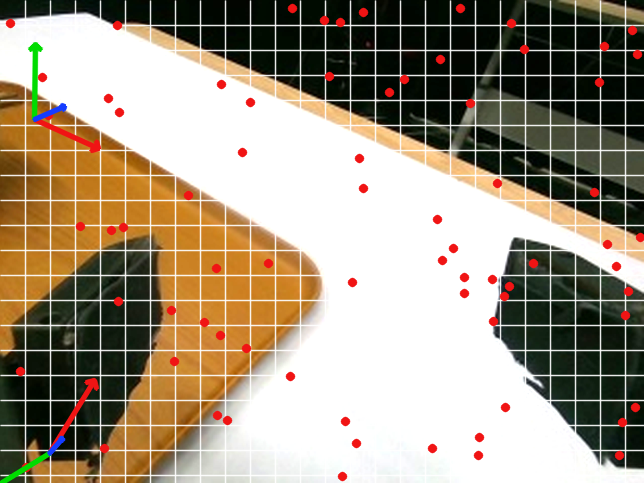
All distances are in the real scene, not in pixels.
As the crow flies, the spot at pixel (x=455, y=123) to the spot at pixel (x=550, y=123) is 46.8 centimetres.
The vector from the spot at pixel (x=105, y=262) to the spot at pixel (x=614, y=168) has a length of 181.1 centimetres.
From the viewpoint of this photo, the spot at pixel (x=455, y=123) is 199.1 centimetres away.
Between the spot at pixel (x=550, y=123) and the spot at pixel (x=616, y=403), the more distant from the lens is the spot at pixel (x=550, y=123).
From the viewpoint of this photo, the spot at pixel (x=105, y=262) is 7.9 centimetres away.
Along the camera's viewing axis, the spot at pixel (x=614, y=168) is 155.2 centimetres out.
